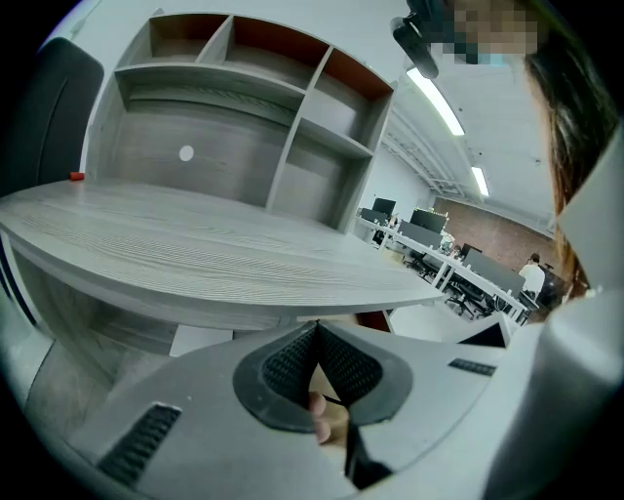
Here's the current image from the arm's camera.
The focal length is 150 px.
Depth to pixel (x=327, y=194), please. (Unit: mm) Leave out the unit. 526
Depth to pixel (x=375, y=183), please. (Unit: mm) Leave out the unit. 3264
Depth to pixel (x=247, y=222), please. (Unit: mm) Leave out the unit. 249
Depth to pixel (x=253, y=193), please. (Unit: mm) Leave out the unit. 445
